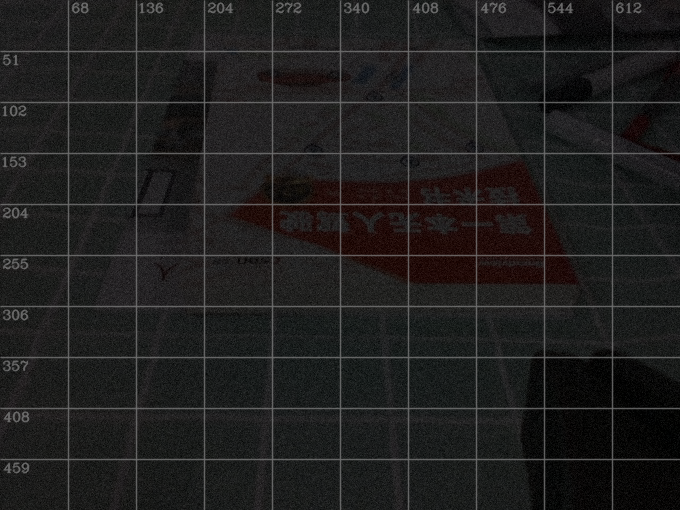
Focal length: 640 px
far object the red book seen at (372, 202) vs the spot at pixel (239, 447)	red book seen at (372, 202)
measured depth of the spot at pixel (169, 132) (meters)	0.404
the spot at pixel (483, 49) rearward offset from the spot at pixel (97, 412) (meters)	0.234
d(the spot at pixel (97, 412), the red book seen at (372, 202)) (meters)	0.162
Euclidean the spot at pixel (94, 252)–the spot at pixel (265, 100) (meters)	0.152
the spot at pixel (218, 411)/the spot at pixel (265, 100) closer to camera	spot at pixel (218, 411)
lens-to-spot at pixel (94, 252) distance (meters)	0.331
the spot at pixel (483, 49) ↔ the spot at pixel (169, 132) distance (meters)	0.247
